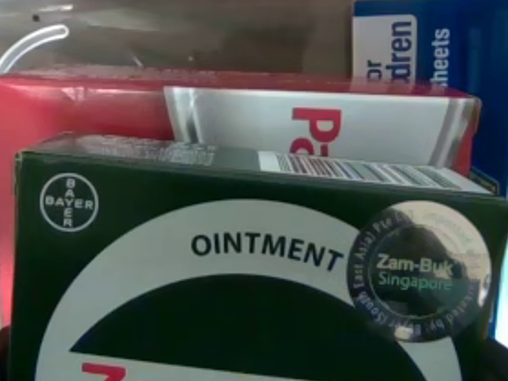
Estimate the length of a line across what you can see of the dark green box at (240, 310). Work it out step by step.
Actual span ≈ 6.0 cm
Edges: (15, 301), (486, 320)
Apparent span = √((486 − 15)² + (320 − 301)²) = 471 px
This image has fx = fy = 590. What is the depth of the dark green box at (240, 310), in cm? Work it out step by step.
Depth = focal length × actual span / apparent span = 590 × 6.0 / 471 = 7.5 cm
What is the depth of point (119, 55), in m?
0.140
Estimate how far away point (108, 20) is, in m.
0.138
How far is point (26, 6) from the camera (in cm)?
13.9
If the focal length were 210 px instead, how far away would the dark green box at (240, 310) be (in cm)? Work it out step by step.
Depth = focal length × actual span / apparent span = 210 × 6.0 / 471 = 2.7 cm
